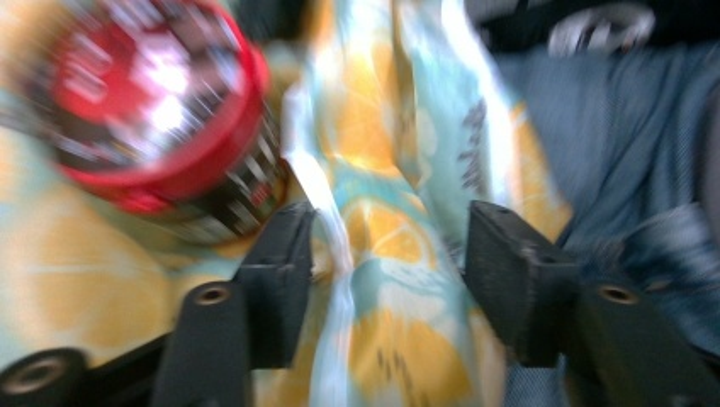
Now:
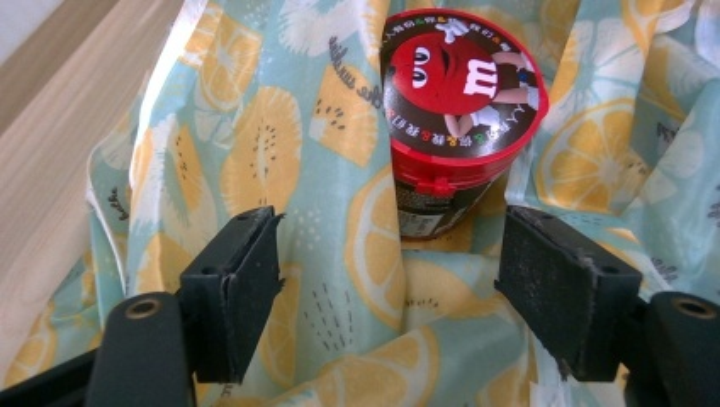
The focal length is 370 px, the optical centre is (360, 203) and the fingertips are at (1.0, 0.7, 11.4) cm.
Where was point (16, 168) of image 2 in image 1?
out of view
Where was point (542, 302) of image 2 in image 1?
[181, 321]
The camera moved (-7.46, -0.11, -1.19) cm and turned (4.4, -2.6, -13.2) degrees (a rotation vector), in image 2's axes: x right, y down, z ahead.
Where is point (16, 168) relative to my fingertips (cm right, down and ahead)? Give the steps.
In image 1: out of view, so can't triangulate
Depth ≈ 17.4 cm
Right of the camera ≈ -16.4 cm
Down from the camera ≈ -1.7 cm
Offset = (right, down, depth) − fingertips = (-16.4, -1.7, 17.4) − (1.0, 0.7, 11.4) = (-17.4, -2.4, 6.0) cm
Is that point where the fingertips would close? no
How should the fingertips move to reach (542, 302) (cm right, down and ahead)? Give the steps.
In image 1: (181, 321)
Lens distortion: small
Without the rotation = (181, 321) rotated by (-4.4, 2.6, 13.2) degrees = (172, 307)
Disparity in x = 172 − 542 = -370 px
Pixels from centre = 172 − 360 = -188 px
Depth = (focal length × move right − pixels from centre × move ahead) ÷ disparity = (370 × (-7.46) − (-188) × (-1.19)) ÷ (-370) = (-2760.2 − 223.72) ÷ (-370) = -2983.92 ÷ (-370) = 8.1 cm
Right of the camera = (x − centre x) × depth ÷ focal length = (542 − 360) × 8.1 ÷ 370 = 4.0 cm
Down from the camera = (y − centre y) × depth ÷ focal length = (302 − 203) × 8.1 ÷ 370 = 2.2 cm
Offset = (right, down, depth) − fingertips = (4.0, 2.2, 8.1) − (1.0, 0.7, 11.4) = (3.0, 1.5, -3.3) cm
Is that point where the fingertips would close? maybe
